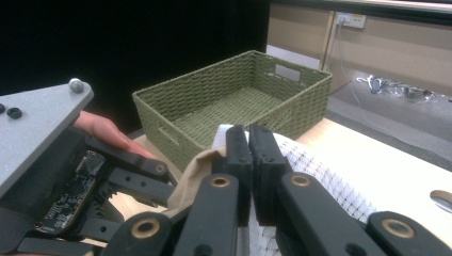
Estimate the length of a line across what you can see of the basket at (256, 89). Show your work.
Physical size ≈ 43.2 cm
Edge pixels: (145, 132), (330, 77)
Size in pixels = √((330 - 145)² + (132 - 77)²) = 193 px
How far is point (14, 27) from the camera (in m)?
0.526
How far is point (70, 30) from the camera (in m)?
0.587
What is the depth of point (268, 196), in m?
0.078
